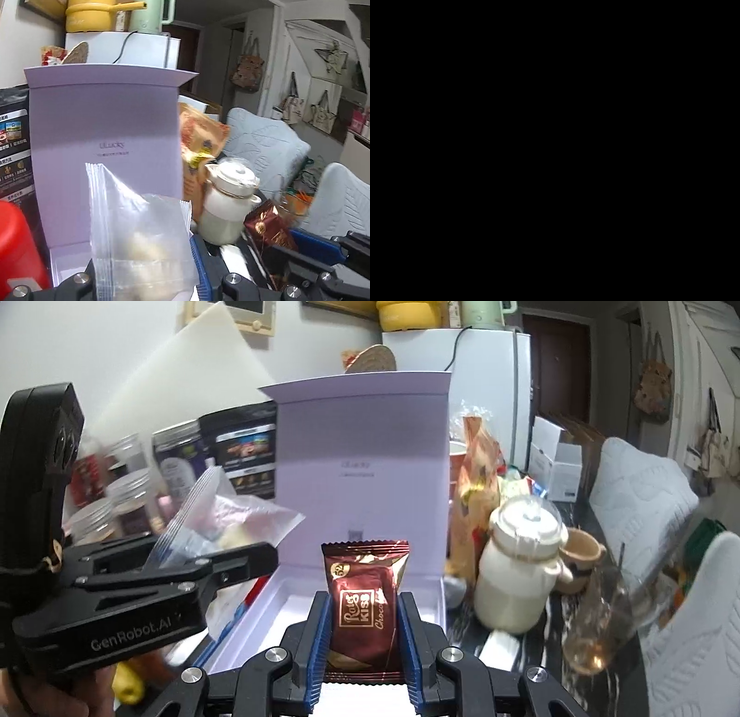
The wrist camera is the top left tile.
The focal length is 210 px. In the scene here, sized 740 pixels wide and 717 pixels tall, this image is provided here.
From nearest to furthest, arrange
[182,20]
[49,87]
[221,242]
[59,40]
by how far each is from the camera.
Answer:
[49,87]
[221,242]
[59,40]
[182,20]

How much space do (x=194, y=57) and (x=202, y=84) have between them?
0.570 m

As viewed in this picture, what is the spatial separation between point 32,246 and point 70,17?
91.6cm

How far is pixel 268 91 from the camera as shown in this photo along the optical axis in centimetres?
181.3

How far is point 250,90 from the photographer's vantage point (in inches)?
85.68

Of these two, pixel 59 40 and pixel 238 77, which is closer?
pixel 59 40

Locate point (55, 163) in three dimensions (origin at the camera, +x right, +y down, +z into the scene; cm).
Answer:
(-16.3, 1.1, 22.6)

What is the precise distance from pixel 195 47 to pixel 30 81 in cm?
384.4

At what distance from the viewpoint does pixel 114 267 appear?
0.075 metres

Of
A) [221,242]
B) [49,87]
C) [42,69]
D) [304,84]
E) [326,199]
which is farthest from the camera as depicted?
[304,84]

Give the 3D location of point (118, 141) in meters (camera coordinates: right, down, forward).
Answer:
(-0.090, -0.013, 0.273)

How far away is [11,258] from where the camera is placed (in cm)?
11.7

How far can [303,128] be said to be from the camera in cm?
212.5

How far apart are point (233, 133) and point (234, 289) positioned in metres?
0.829

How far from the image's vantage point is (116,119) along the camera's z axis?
10.71 inches

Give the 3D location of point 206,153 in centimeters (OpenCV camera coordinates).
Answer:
(3.6, 0.4, 33.5)

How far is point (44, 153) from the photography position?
8.58 inches

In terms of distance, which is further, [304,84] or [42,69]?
[304,84]

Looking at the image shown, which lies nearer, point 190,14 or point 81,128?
point 81,128

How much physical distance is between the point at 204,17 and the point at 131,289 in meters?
3.516

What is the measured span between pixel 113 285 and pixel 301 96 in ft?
7.842

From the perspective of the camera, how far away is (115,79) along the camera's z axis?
0.258 m

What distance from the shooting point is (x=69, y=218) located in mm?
235
